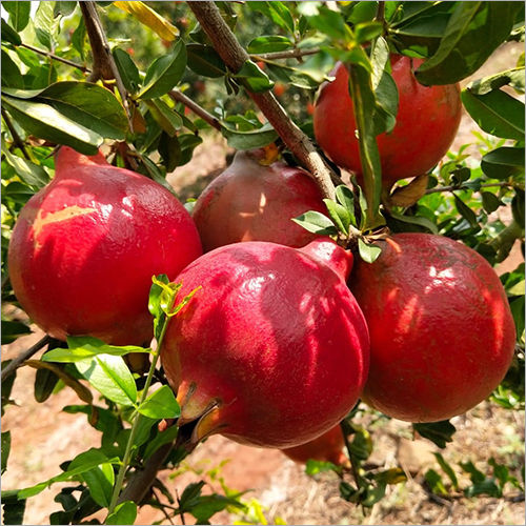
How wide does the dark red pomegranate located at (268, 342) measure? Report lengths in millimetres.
It measures about 88 mm.
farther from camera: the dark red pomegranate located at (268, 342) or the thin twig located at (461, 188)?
Probably the thin twig.
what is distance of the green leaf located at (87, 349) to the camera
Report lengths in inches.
It's roughly 17.4 in from the lens.
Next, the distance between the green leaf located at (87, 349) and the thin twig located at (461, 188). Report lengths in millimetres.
Just about 275 mm.
